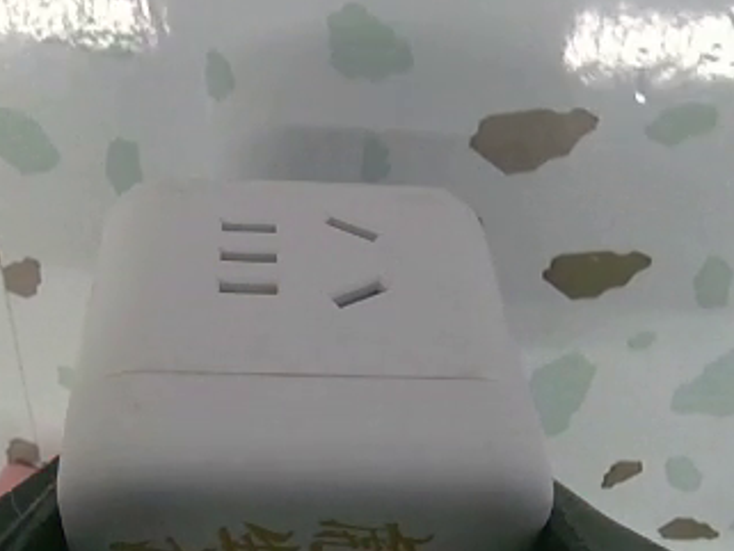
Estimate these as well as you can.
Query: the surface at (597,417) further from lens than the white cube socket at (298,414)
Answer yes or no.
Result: yes
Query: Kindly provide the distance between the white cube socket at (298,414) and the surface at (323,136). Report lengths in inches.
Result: roughly 2.9 inches
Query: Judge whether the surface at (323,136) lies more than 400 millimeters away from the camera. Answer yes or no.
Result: no
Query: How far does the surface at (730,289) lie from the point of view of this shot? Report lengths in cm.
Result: roughly 17.6 centimeters
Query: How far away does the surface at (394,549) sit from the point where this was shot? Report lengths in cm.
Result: roughly 10.3 centimeters
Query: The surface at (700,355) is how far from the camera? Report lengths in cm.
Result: roughly 18.4 centimeters
